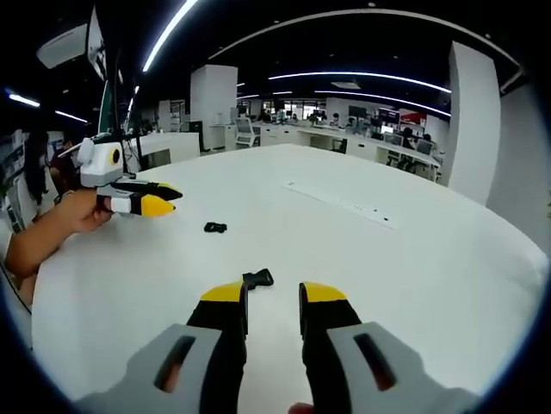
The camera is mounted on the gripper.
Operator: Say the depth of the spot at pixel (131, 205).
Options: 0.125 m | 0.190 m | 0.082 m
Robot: 0.190 m
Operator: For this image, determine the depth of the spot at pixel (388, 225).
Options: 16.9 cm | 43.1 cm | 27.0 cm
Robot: 27.0 cm
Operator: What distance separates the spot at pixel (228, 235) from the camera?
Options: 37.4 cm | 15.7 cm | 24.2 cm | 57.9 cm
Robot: 24.2 cm
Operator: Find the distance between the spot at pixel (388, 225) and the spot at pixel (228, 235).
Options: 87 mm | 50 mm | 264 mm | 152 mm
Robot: 264 mm
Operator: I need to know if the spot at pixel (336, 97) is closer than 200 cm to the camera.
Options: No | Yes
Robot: No
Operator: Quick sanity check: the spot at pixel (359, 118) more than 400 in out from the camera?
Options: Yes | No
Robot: No
